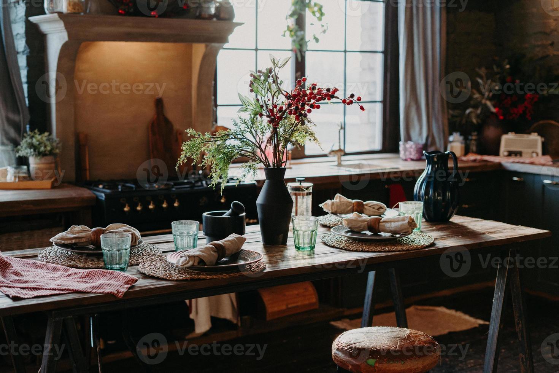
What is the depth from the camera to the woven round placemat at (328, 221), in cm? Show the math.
Opposite edges: (319, 224), (341, 217)
Physical span parallel to the image plane ≈ 9.8 cm
Apparent span = √((341 - 319)² + (224 - 217)²) = 23 px
Focal length ≈ 590 px
Distance = focal length × physical span / apparent span = 590 × 9.8 / 23 = 251.4 cm
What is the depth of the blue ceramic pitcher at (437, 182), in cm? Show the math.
Opposite edges: (443, 152), (431, 222)
Physical span parallel to the image plane ≈ 30.5 cm
Apparent span = √((443 - 431)² + (222 - 152)²) = 71 px
Distance = focal length × physical span / apparent span = 590 × 30.5 / 71 = 253.5 cm
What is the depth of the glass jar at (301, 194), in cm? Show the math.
Opposite edges: (300, 177), (300, 216)
Physical span parallel to the image plane ≈ 15.5 cm
Apparent span = 216 - 177 = 39 px
Distance = focal length × physical span / apparent span = 590 × 15.5 / 39 = 234.5 cm
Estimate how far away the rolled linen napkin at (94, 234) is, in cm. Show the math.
Opposite edges: (49, 239), (141, 236)
Physical span parallel to the image plane ≈ 30.3 cm
Apparent span = √((141 - 49)² + (239 - 236)²) = 92 px
Distance = focal length × physical span / apparent span = 590 × 30.3 / 92 = 194.3 cm
